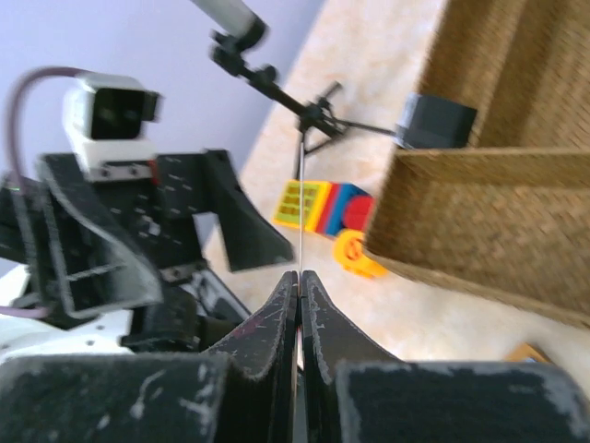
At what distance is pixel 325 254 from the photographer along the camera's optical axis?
493 mm

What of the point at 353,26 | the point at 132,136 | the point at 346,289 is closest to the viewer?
the point at 132,136

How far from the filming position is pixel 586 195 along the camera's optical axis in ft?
0.938

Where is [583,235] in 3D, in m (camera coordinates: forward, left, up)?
(0.278, -0.210, -0.010)

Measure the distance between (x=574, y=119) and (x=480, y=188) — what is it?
0.090 metres

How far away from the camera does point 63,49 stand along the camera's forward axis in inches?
24.37

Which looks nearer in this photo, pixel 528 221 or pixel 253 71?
pixel 528 221

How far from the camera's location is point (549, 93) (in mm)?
337

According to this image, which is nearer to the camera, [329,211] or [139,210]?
[139,210]

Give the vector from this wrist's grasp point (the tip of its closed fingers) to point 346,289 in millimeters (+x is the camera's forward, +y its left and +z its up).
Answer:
(295, -55, -54)

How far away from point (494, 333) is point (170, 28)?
2.208 ft

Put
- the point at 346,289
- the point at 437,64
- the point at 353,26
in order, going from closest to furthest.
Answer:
the point at 437,64 → the point at 346,289 → the point at 353,26

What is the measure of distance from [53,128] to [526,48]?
65.7 cm

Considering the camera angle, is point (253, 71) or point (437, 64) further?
point (253, 71)

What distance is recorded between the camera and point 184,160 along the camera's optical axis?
0.314 m

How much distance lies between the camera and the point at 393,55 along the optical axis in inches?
20.96

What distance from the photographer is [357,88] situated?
1.866 ft

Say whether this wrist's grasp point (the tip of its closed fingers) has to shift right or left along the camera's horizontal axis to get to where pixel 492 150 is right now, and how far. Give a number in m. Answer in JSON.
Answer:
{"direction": "right", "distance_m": 0.146}

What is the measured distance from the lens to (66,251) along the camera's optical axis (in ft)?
0.786

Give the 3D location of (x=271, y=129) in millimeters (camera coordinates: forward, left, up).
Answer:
(730, 42, 167)

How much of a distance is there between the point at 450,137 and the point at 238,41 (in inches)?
8.97

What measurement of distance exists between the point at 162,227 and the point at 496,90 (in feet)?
0.939

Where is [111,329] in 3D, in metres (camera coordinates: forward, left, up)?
(0.464, 0.211, -0.123)

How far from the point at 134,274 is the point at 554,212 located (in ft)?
0.989

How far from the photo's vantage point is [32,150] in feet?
2.083

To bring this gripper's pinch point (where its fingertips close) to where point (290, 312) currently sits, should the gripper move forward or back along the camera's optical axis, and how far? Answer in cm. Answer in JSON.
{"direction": "back", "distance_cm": 4.6}

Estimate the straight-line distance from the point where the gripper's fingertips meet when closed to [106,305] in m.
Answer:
0.142
